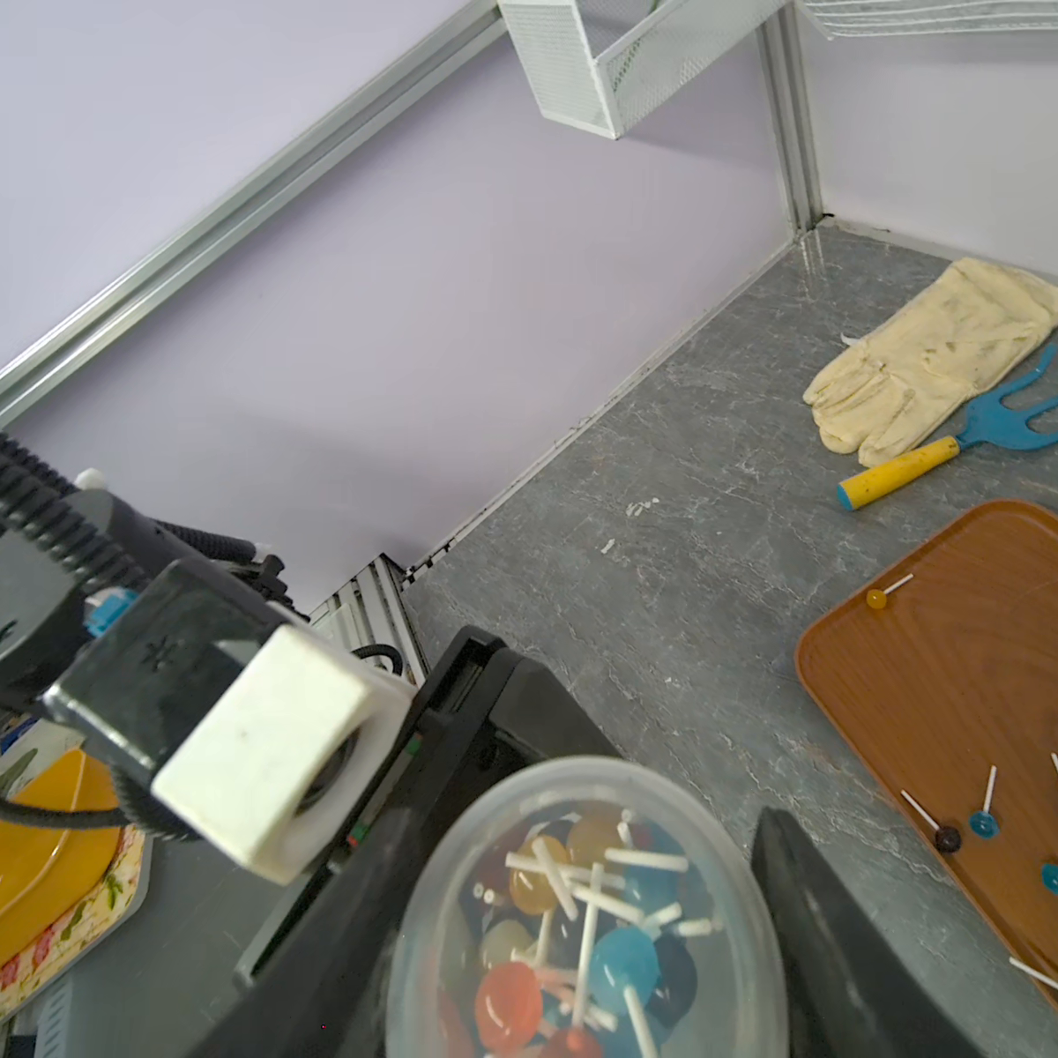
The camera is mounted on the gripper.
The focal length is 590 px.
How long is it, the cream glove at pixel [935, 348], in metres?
Roughly 0.250m at its longest.
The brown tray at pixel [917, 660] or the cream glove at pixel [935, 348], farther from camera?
The farther one is the cream glove.
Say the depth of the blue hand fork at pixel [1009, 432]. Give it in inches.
19.7in.
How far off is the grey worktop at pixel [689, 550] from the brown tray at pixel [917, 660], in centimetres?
About 21.3cm, straight-line.
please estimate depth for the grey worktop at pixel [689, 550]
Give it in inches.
I'd estimate 22.9in.
